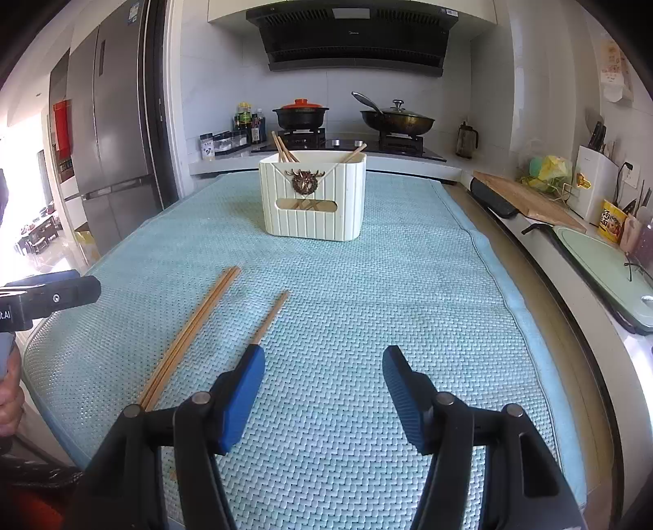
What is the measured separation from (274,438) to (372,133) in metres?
1.37

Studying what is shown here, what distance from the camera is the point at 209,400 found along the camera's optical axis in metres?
0.07

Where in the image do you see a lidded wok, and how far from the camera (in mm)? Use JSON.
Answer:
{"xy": [396, 118], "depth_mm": 768}

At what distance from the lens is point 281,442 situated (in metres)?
0.15

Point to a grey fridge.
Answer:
(110, 135)

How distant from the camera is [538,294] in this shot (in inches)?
10.91

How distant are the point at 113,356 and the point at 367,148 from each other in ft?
3.21

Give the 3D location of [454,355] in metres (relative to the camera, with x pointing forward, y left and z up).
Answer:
(0.213, -0.129, -0.071)

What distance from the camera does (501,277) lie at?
12.17 inches

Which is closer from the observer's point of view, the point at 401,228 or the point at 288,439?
the point at 288,439

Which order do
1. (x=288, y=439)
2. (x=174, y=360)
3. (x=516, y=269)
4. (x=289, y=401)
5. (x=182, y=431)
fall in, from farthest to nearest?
1. (x=516, y=269)
2. (x=174, y=360)
3. (x=289, y=401)
4. (x=288, y=439)
5. (x=182, y=431)

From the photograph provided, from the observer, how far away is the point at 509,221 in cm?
40.3

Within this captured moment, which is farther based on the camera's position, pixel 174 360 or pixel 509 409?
pixel 174 360

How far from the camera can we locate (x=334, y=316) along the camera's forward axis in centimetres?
26.1

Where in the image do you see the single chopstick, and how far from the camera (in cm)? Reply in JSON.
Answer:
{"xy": [269, 316], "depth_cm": 25.8}

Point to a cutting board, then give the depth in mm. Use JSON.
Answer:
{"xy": [527, 200], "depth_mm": 395}

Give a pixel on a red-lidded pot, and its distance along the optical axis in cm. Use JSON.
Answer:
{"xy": [301, 116], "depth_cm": 87.3}

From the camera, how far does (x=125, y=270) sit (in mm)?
341

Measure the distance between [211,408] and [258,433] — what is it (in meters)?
0.12

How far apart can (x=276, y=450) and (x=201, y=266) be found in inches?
11.17

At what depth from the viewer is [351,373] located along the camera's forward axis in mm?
206

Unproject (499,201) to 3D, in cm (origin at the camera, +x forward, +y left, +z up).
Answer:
(44.2, -40.0, 18.3)

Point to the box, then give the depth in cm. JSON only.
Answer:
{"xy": [312, 196], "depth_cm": 34.9}
